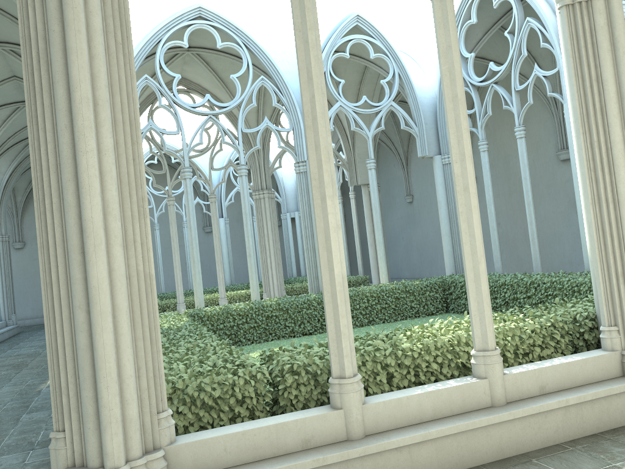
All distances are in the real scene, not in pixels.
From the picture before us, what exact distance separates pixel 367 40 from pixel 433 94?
2381mm

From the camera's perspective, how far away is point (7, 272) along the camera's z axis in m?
22.0

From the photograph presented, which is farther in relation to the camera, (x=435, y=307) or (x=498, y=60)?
(x=498, y=60)

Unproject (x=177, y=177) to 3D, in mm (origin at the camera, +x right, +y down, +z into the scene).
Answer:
(-7274, -3070, 29121)

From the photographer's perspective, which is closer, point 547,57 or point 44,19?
point 44,19

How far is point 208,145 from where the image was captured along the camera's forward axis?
1709 centimetres

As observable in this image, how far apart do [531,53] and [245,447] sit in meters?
15.2

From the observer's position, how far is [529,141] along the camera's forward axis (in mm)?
17215

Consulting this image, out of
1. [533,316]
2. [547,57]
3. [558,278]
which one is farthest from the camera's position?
[547,57]

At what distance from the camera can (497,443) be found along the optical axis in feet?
13.9

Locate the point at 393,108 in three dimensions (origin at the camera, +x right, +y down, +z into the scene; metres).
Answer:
(2.09, -3.26, 14.00)

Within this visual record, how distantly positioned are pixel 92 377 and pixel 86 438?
377 mm

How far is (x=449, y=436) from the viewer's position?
4.09 m

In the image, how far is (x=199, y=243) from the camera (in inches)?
1151

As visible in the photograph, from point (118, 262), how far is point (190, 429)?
143 centimetres

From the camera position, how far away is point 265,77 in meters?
13.7

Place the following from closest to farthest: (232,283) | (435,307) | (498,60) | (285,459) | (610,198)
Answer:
(285,459)
(610,198)
(435,307)
(498,60)
(232,283)

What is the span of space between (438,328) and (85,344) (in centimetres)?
345

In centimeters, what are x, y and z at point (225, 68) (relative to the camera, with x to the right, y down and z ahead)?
(-253, -482, 1576)

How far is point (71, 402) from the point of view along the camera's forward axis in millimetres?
3384

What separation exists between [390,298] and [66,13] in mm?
10015

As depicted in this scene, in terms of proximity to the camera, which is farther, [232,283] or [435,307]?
[232,283]

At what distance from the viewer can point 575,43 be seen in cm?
506
